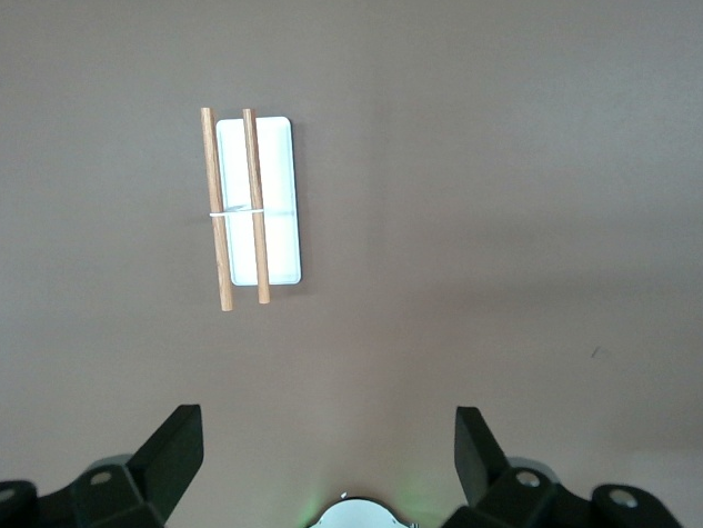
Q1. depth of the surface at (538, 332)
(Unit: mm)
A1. 651 mm

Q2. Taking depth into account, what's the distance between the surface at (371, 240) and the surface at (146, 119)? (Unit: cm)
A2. 37.1 cm

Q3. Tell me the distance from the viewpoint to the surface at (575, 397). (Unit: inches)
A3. 26.2 in

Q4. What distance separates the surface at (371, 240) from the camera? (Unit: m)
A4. 0.638 m

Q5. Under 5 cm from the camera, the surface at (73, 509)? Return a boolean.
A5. false

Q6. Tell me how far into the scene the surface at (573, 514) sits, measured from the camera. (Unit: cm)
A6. 9.9 cm

